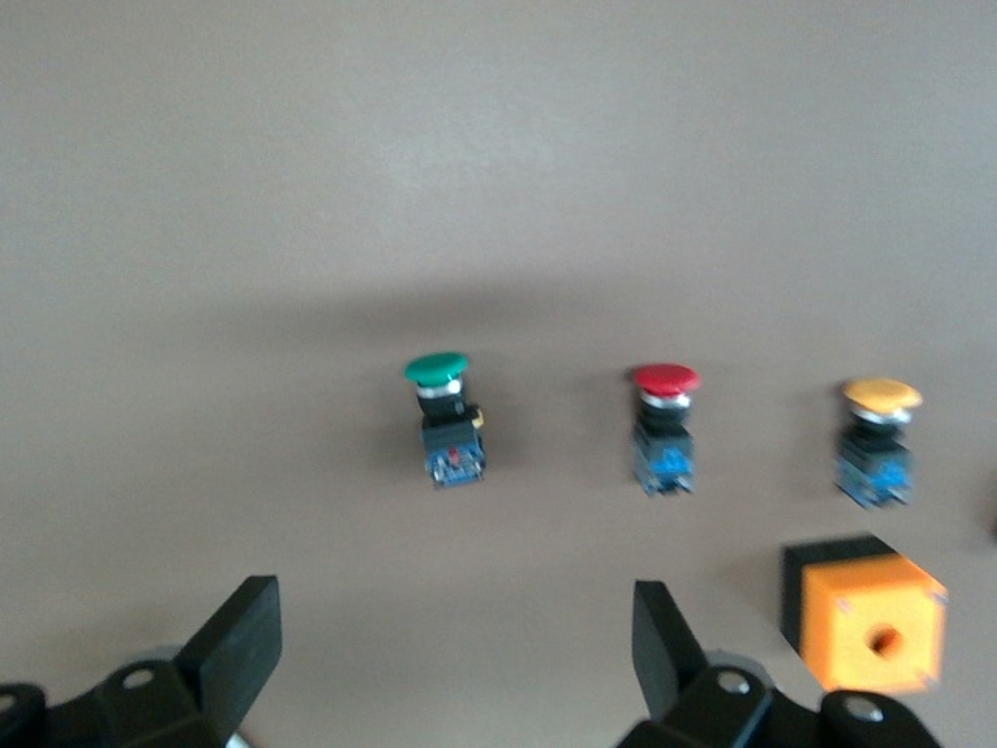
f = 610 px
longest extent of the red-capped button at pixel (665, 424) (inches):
3.3
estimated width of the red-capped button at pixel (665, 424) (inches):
1.4
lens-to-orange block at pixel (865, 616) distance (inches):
15.0
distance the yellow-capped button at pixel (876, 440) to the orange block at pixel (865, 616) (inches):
4.4
